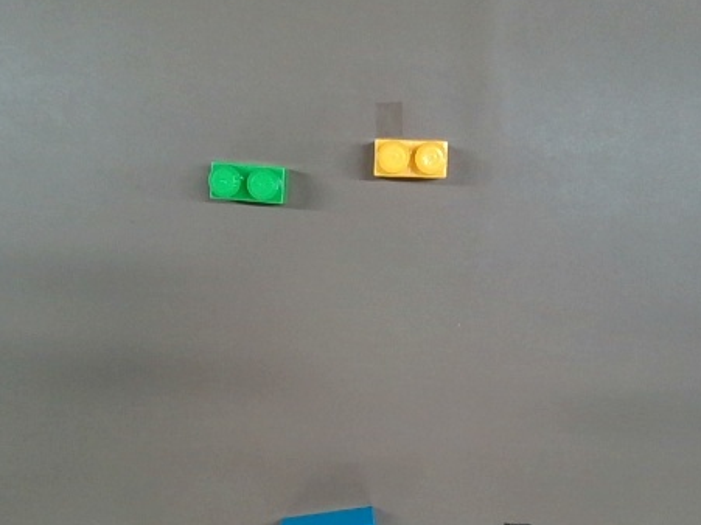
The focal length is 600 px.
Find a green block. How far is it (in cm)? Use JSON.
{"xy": [233, 182], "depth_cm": 49.7}
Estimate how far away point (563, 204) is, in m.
0.558
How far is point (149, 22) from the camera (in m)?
0.522
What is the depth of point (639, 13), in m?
0.527
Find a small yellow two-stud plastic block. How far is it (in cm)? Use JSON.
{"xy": [400, 159], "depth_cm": 50.1}
